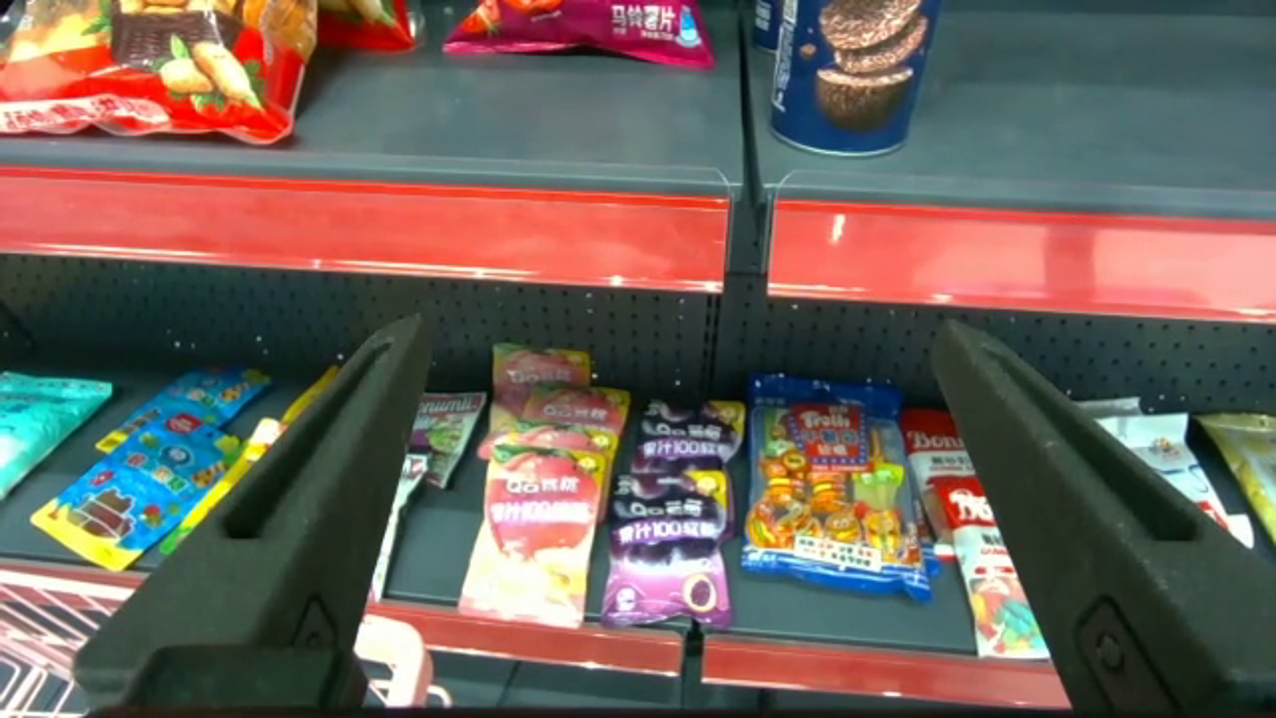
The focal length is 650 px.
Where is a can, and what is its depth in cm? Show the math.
Pixel: (852, 50)
Opposite edges: (774, 77), (920, 77)
Size in pixels = 920 - 774 = 146 px
Physical size ≈ 6.3 cm
Depth = focal length · physical size / size in pixels = 650 · 6.3 / 146 = 28.0 cm
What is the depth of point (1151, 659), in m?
0.076
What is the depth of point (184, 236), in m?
0.305
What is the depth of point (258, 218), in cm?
29.6
